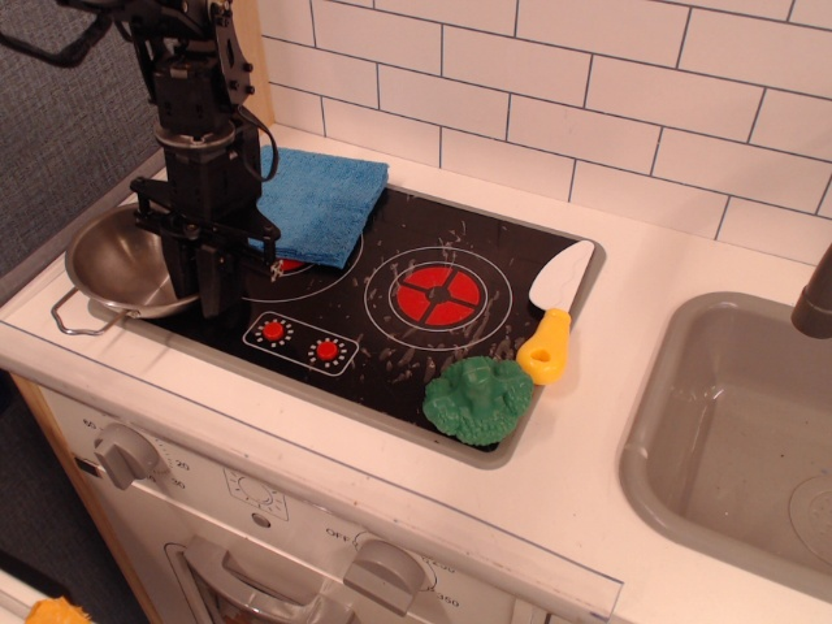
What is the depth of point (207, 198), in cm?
41.4
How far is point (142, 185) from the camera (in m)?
0.448
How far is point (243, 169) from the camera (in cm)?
43.1
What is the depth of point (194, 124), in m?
0.394
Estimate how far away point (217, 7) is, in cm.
35.9
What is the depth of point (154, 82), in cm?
38.6
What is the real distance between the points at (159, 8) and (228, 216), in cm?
12.4
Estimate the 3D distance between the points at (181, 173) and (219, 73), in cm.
5.6
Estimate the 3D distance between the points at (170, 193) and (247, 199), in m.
0.041
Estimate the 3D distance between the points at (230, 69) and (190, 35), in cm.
3.0
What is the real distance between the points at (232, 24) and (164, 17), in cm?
5.3
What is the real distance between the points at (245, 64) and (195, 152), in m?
0.054
